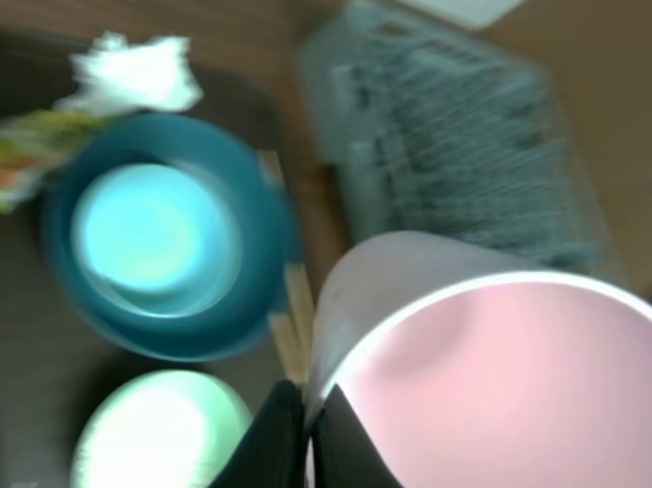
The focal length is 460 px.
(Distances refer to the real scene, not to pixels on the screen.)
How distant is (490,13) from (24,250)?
936 mm

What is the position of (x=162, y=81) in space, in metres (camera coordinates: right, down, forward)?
(-0.149, -0.148, 0.404)

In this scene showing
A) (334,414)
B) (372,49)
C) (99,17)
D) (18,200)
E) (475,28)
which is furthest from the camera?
(475,28)

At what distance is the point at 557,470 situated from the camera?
0.12 m

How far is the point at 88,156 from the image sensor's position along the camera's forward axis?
324 mm

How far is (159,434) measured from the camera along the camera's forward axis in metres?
0.33

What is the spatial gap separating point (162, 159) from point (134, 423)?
0.22m

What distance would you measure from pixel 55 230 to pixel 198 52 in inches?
10.57

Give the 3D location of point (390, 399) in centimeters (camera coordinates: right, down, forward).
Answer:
(2.0, 4.9, 14.2)

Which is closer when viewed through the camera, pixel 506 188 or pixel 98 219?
pixel 98 219

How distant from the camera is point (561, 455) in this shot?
0.12m

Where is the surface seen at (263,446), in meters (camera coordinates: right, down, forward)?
(-0.009, 0.029, 0.064)

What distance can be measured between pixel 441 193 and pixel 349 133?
16.6 centimetres

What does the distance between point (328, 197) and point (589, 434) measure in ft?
1.45

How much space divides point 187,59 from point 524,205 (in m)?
0.57

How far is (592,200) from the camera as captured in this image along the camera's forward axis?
2.801 feet

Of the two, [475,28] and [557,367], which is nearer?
[557,367]

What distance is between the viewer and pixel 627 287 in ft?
2.73

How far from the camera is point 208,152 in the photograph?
15.96 inches

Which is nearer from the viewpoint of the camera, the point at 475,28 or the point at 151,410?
the point at 151,410

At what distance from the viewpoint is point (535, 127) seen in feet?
2.81

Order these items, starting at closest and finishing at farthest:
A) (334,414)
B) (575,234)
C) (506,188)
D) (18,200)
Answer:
(334,414)
(18,200)
(506,188)
(575,234)

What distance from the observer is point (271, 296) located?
15.49 inches
